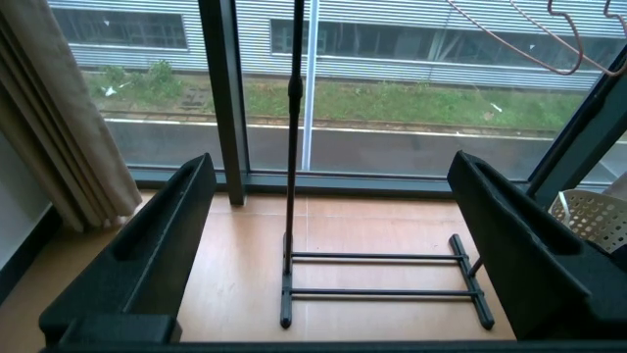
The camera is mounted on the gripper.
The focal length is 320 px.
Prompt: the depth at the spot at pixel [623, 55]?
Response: ~115.9 cm

